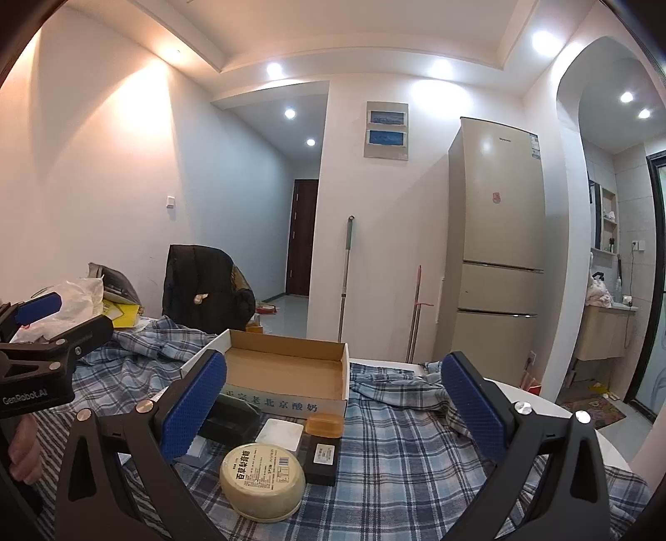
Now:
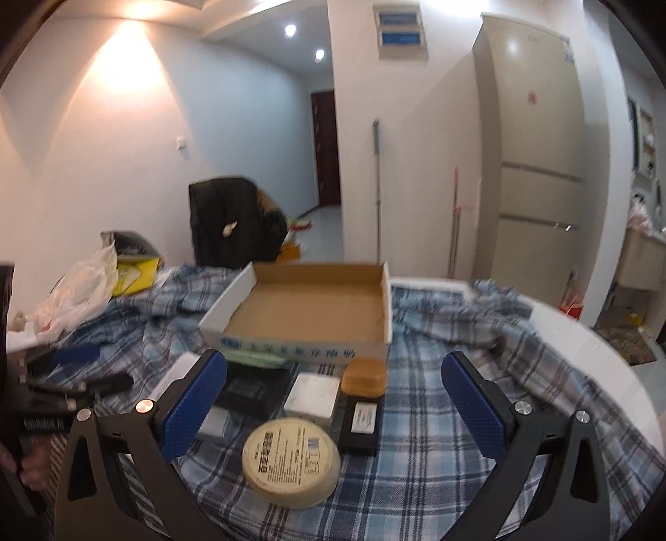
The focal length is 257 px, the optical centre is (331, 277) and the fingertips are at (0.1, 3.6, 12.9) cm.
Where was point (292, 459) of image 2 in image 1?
[266, 471]
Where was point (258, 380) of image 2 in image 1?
[233, 419]
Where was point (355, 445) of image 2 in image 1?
[317, 472]
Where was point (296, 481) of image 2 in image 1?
[270, 487]
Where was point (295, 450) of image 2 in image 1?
[268, 465]
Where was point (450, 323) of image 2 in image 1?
[400, 392]
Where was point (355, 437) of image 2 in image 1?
[317, 467]
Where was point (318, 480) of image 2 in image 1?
[288, 487]
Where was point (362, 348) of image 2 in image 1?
[323, 403]
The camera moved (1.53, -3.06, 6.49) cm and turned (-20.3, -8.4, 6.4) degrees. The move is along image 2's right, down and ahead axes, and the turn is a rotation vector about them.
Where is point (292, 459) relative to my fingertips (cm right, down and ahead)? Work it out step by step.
Match in image 1: (266, 471)
Lens distortion: too large to triangulate
Estimated depth: about 14.2 cm
Right of the camera: about -2.7 cm
Down from the camera: about 12.4 cm
From the fingertips = (right, down, depth) - fingertips = (-2.7, 12.4, 14.2) - (0.1, 3.6, 12.9) = (-2.8, 8.8, 1.3) cm
Is that point where the fingertips would close? no
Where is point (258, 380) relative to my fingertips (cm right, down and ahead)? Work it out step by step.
Match in image 1: (233, 419)
Lens distortion: too large to triangulate
Estimated depth: about 24.1 cm
Right of the camera: about -7.6 cm
Down from the camera: about 10.6 cm
From the fingertips = (right, down, depth) - fingertips = (-7.6, 10.6, 24.1) - (0.1, 3.6, 12.9) = (-7.7, 7.0, 11.2) cm
Is that point where the fingertips would close? no
